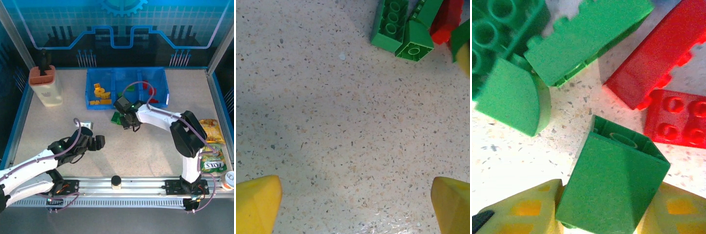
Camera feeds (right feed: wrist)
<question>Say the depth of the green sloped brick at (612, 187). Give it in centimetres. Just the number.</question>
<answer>6.8</answer>
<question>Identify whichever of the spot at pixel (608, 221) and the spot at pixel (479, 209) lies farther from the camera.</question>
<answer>spot at pixel (479, 209)</answer>
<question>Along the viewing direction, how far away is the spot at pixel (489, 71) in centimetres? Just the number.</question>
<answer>10.6</answer>
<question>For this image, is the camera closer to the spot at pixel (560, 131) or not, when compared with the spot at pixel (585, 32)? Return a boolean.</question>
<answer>False</answer>
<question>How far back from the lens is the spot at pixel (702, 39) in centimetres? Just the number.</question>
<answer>9.6</answer>
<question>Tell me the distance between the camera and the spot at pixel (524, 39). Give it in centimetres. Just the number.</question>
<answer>10.1</answer>
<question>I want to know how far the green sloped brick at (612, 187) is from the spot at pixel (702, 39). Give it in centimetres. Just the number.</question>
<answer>8.8</answer>
